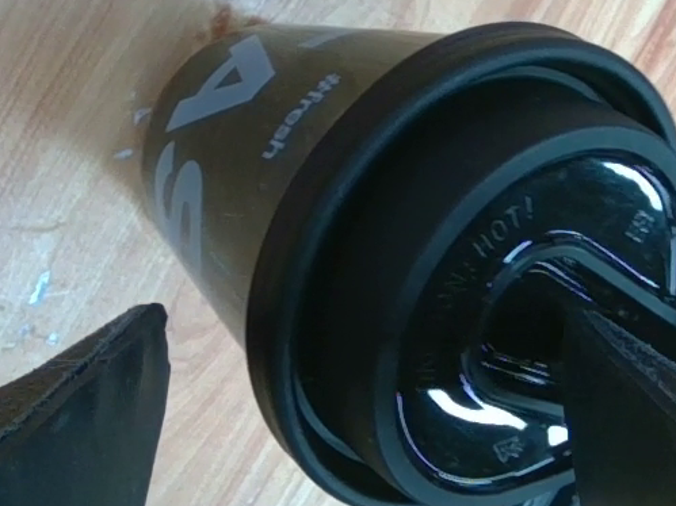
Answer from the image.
<question>Work out how far the surface at column 663, row 91 is from the camera's viewpoint.</question>
<answer>about 12.3 inches</answer>
<question>Could you tell me how far apart the surface at column 175, row 283 and the surface at column 663, row 91 really are?</question>
<answer>about 7.5 inches</answer>
<question>Which is further off, the surface at column 659, row 390 or the surface at column 585, row 475?</question>
<answer>the surface at column 585, row 475</answer>
<question>The surface at column 266, row 165 is how far from the surface at column 659, row 390?</question>
<answer>about 2.9 inches</answer>
<question>How much distance separates the camera from the surface at column 126, row 290?</question>
<answer>about 8.9 inches</answer>
<question>Need the farther of the surface at column 175, row 283 and the surface at column 266, row 165 from the camera.</question>
<answer>the surface at column 175, row 283</answer>
<question>Between the surface at column 585, row 475 and the surface at column 126, row 290, how far is it?</question>
<answer>about 5.3 inches</answer>
<question>What's the distance to the surface at column 309, row 265 from the camera position?</question>
<answer>about 5.1 inches</answer>
